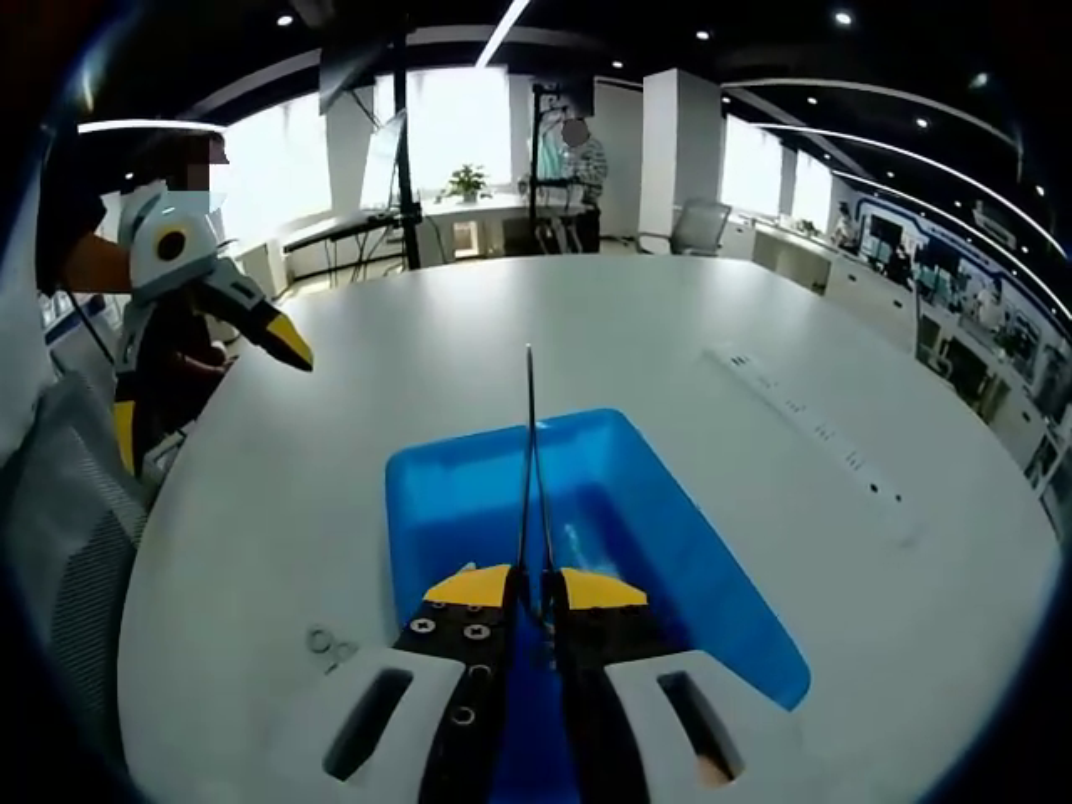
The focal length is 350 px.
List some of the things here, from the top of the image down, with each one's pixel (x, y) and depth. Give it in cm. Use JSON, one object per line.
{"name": "green potted plant", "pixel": [469, 181], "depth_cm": 253.7}
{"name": "gray mesh chair", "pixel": [699, 228], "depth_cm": 204.6}
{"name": "white power strip", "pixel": [794, 409], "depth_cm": 27.2}
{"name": "blue plastic tray", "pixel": [615, 508], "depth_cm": 18.8}
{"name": "metal ring", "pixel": [319, 640], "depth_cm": 12.2}

